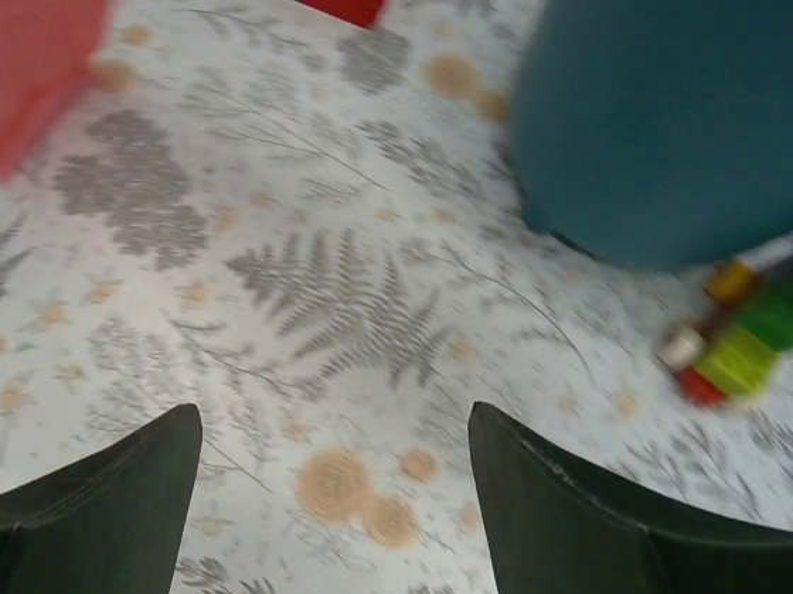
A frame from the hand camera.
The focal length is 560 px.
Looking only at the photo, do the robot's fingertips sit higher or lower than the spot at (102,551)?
higher

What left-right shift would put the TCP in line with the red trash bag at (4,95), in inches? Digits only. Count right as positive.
-8.1

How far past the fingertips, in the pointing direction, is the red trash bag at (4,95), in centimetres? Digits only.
25.2

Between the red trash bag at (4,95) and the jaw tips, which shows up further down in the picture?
the jaw tips

